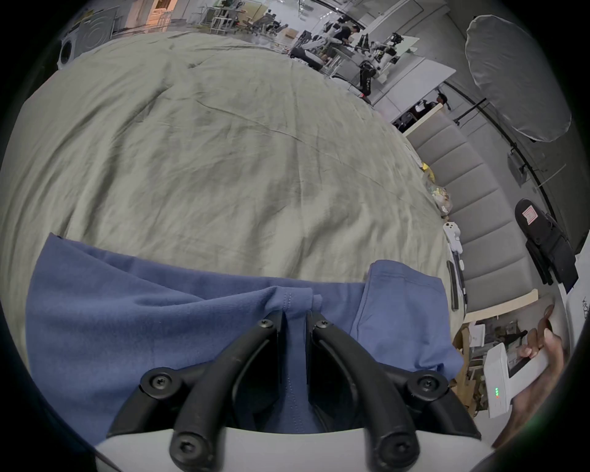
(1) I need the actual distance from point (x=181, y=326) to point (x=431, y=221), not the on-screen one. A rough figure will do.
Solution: 63cm
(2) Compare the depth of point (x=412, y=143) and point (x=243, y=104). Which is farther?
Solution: point (x=412, y=143)
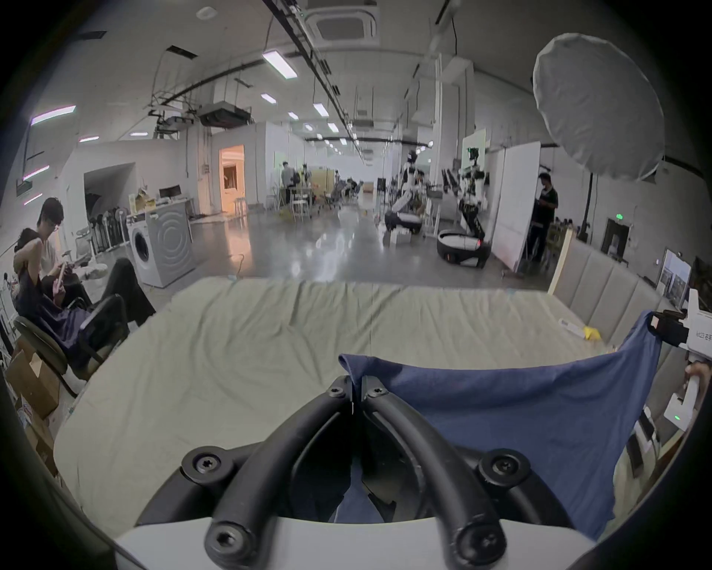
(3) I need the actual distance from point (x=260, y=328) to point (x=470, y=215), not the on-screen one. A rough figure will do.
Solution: 264cm
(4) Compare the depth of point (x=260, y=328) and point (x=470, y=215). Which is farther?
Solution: point (x=470, y=215)
